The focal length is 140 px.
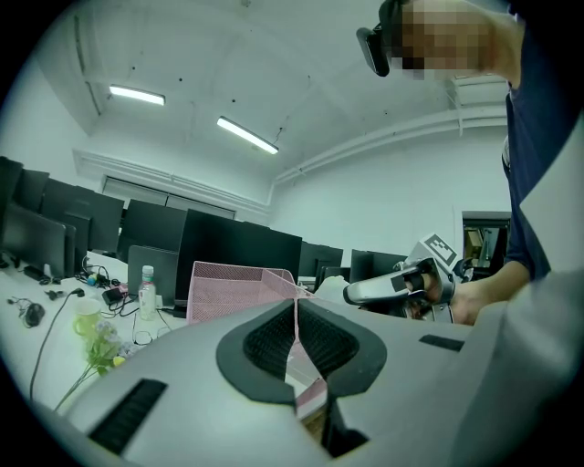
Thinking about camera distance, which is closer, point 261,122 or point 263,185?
point 261,122

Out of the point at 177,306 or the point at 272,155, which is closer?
the point at 177,306

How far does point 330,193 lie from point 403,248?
1599mm

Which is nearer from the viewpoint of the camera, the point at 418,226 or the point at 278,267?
the point at 278,267

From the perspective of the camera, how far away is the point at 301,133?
2.401m

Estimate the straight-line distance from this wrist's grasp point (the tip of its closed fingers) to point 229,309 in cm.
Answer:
37.8

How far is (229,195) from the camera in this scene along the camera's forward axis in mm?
3001

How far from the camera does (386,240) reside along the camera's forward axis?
5.672 ft

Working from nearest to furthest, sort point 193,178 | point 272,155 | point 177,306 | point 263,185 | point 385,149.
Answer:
point 177,306, point 385,149, point 193,178, point 272,155, point 263,185

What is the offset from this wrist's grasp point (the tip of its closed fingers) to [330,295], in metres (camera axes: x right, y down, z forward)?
(0.222, 0.328, 0.668)

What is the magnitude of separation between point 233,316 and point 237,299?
15.07 inches

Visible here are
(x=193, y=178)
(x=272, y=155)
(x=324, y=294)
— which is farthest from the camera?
(x=272, y=155)

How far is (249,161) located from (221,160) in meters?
0.699

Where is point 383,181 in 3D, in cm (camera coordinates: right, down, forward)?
(142.3, -79.1, 186.5)

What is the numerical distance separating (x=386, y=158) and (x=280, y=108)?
1972 millimetres

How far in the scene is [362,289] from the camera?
0.504ft

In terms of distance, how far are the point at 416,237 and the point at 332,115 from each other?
230.7 cm

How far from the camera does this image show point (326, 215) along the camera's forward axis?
256.3 centimetres

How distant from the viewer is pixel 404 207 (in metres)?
1.598

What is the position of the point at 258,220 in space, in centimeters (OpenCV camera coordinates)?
(-97.0, -34.4, 384.7)

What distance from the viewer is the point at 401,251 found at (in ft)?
5.065

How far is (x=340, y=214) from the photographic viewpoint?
2.349 meters

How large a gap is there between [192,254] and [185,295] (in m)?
0.135

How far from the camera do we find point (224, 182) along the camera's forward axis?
9.546ft

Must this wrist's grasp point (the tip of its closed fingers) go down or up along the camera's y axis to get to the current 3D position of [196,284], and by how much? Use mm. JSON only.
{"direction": "down", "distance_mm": 96}

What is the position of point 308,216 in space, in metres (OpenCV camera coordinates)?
(0.339, -0.332, 2.876)

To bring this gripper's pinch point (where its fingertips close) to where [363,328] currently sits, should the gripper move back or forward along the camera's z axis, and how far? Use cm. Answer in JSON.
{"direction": "back", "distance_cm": 5.0}
